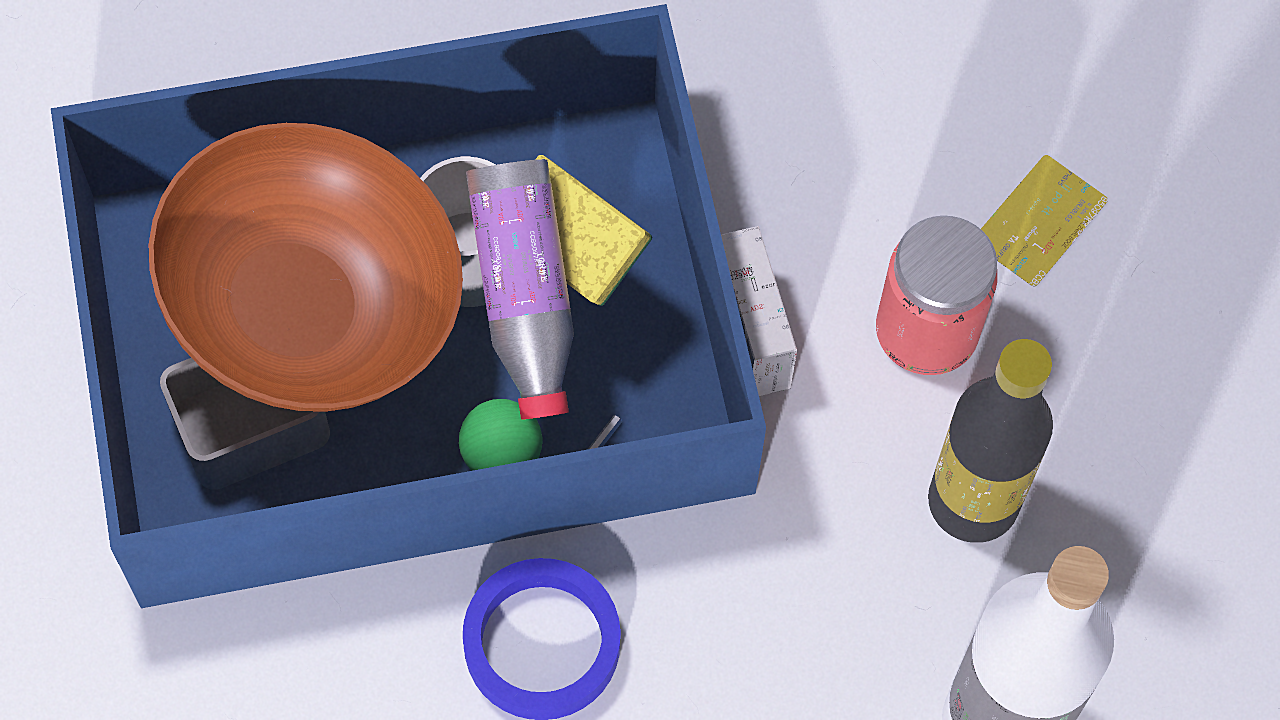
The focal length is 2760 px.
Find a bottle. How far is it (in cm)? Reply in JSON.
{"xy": [994, 447], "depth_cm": 163.9}
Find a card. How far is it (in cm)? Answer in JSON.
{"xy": [1042, 219], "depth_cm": 186.6}
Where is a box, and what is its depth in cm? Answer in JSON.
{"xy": [760, 310], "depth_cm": 176.5}
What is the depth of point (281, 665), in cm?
174.0
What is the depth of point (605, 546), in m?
1.773
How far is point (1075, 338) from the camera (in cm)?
183.4
